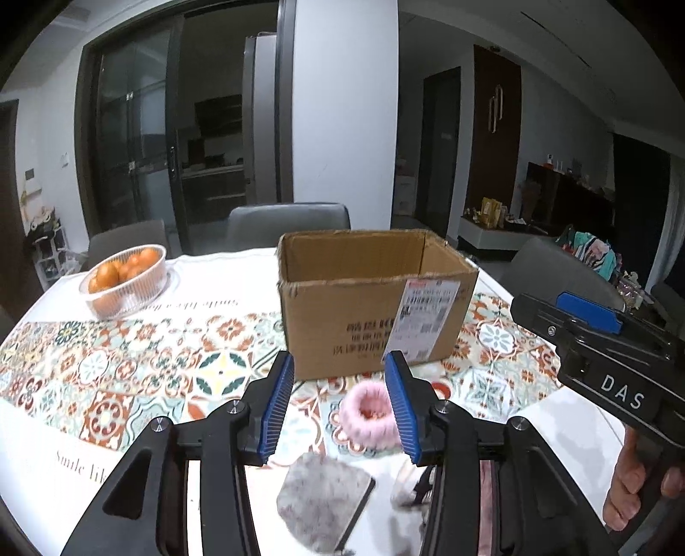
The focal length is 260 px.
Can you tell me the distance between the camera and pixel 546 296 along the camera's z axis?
1.532ft

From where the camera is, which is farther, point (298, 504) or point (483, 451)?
point (298, 504)

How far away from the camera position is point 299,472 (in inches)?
7.72

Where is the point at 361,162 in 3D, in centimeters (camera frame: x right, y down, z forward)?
(12.6, -71.8, 134.7)

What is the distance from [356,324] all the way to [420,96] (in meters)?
3.780

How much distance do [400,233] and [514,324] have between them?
0.293 metres

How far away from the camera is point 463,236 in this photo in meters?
2.402

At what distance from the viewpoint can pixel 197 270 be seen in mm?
594

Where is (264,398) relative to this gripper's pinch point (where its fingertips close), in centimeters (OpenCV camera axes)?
(-2.8, 0.5, -4.2)

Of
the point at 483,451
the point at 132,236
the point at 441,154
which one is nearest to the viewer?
the point at 483,451

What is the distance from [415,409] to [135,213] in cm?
196.6

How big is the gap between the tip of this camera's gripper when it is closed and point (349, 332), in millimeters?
161

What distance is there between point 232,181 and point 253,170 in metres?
1.756

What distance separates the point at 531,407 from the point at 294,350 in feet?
1.100

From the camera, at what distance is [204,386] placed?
309 millimetres

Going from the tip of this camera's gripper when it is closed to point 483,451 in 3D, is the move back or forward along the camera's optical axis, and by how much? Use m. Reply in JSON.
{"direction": "back", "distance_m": 0.065}

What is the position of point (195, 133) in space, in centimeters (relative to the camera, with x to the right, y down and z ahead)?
(-191.9, -210.5, 267.3)

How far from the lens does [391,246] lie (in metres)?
0.401

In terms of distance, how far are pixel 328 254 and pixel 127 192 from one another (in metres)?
1.754

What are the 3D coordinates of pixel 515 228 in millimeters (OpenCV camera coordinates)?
(1765, -631, 2165)

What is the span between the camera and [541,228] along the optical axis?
227.1 centimetres

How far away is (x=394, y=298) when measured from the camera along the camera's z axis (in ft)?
0.905

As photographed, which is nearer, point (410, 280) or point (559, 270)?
point (410, 280)

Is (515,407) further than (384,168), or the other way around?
(384,168)

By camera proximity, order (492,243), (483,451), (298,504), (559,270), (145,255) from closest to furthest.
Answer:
(483,451) → (298,504) → (559,270) → (145,255) → (492,243)

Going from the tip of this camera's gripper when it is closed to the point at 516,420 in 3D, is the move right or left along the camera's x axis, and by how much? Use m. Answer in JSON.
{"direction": "right", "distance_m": 0.062}

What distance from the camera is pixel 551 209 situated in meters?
2.257
